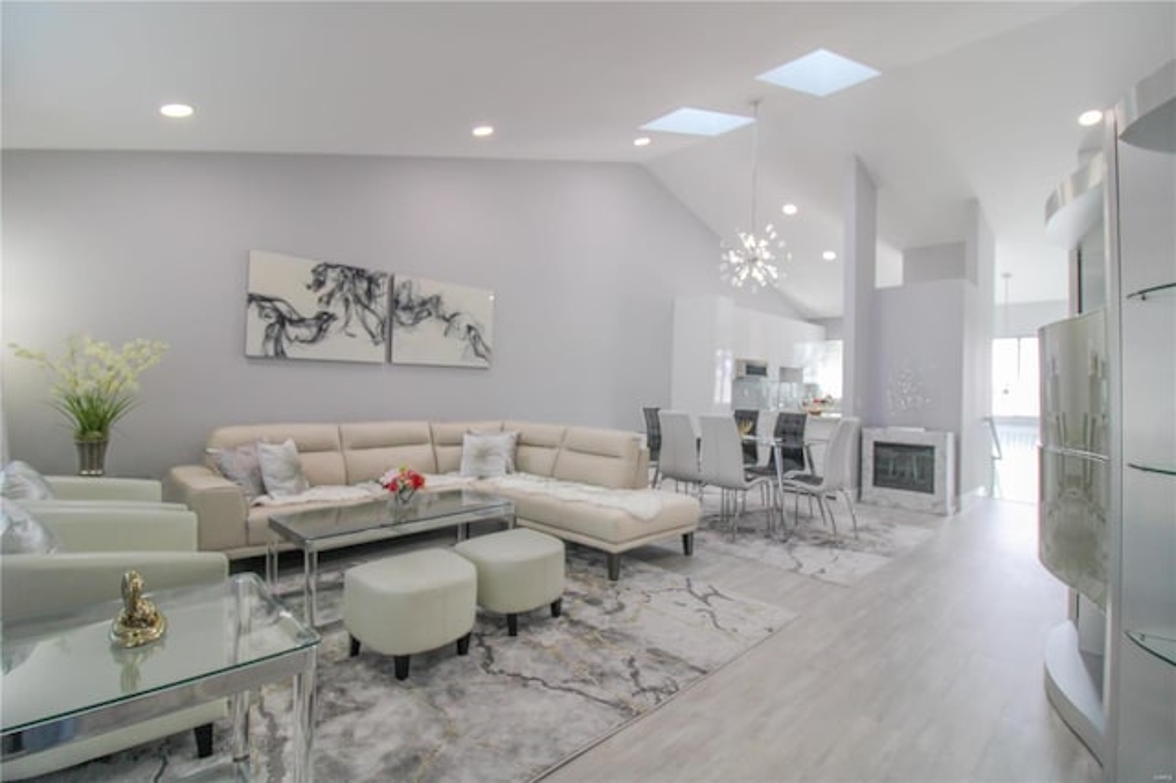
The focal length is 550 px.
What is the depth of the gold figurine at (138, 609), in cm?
138.8
